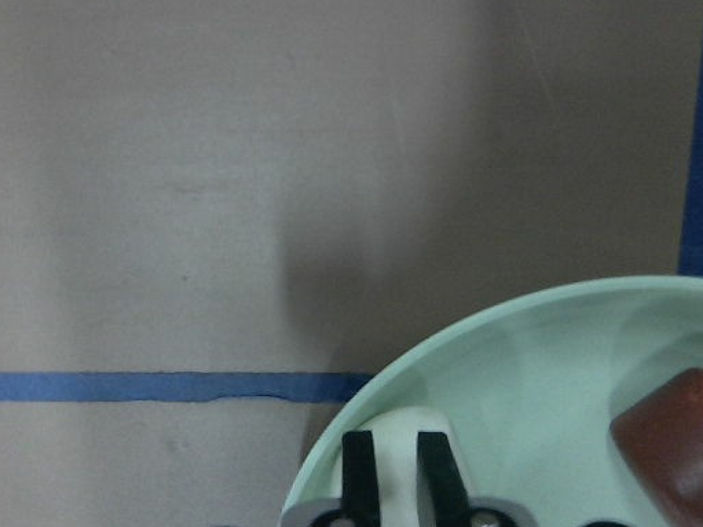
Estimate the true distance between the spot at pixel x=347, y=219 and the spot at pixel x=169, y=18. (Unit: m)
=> 0.073 m
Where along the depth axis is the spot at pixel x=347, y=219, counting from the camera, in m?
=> 0.183 m
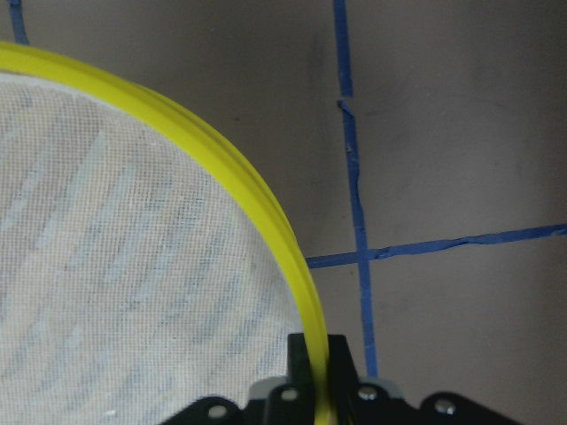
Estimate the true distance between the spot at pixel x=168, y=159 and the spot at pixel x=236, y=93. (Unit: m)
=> 0.197 m
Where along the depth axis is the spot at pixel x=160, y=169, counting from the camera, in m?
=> 0.143 m
